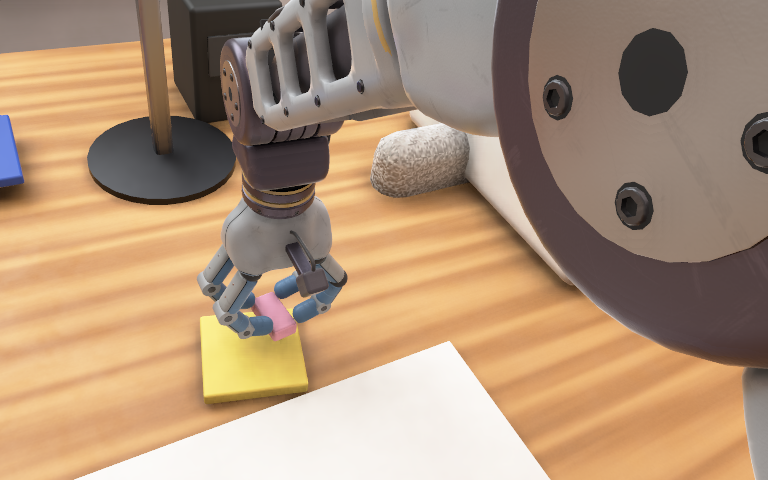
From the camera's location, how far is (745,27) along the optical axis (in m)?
0.090

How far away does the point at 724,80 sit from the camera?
0.311 ft

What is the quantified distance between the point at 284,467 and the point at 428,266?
12.46 inches

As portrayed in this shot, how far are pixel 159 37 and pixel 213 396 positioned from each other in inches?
16.64

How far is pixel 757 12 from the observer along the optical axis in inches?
3.48

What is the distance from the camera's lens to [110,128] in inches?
34.68

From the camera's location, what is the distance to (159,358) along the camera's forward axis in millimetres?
633

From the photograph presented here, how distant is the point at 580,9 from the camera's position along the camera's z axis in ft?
0.387

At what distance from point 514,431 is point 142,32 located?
1.974ft

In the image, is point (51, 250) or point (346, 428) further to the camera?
point (51, 250)

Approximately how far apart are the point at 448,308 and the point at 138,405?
349 mm

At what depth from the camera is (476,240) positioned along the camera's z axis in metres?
0.837

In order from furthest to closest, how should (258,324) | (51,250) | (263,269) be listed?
1. (51,250)
2. (258,324)
3. (263,269)

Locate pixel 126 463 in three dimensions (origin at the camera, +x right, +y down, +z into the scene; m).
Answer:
(-0.223, 0.194, 0.545)

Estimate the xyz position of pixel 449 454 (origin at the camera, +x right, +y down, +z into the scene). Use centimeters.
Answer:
(6.2, 20.4, 59.7)

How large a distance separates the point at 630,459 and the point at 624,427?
3.6 centimetres

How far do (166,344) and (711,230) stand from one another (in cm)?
62.0

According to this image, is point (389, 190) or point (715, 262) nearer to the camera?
point (715, 262)

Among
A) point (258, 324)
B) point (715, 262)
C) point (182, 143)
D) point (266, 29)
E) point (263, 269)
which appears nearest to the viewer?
point (715, 262)

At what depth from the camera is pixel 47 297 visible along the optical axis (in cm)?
66.7

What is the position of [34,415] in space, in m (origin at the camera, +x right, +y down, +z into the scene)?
(-0.317, 0.159, 0.570)

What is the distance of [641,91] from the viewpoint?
0.357ft

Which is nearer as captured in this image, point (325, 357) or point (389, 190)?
point (325, 357)
